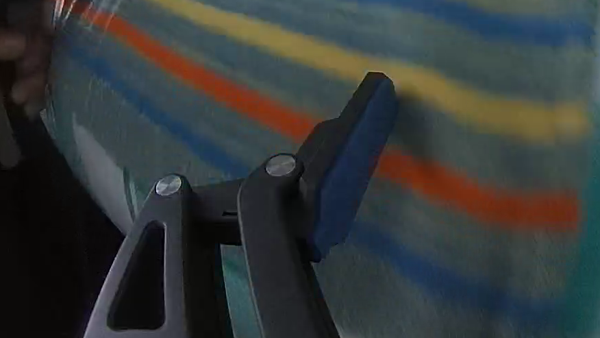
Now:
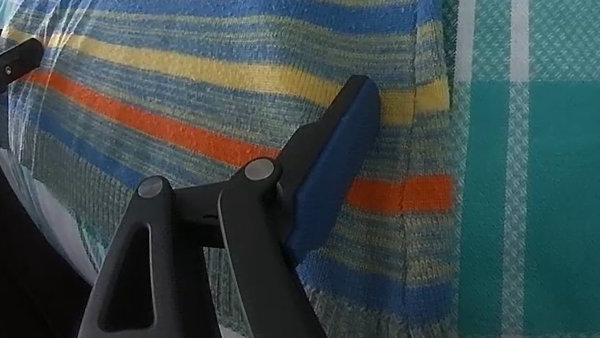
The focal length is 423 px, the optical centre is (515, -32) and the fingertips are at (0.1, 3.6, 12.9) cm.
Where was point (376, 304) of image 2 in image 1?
[492, 310]
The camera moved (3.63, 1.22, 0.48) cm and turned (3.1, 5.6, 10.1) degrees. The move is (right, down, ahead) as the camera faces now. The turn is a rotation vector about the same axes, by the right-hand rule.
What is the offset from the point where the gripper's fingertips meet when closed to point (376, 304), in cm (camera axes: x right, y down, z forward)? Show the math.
Same point in image 1: (492, 310)
Lens distortion: too large to triangulate
Estimated depth: about 7.8 cm
Right of the camera: about -3.5 cm
Down from the camera: about 8.6 cm
From the fingertips = (right, down, depth) - fingertips = (-3.5, 8.6, 7.8) - (0.1, 3.6, 12.9) = (-3.6, 5.0, -5.1) cm
Between the fingers? no
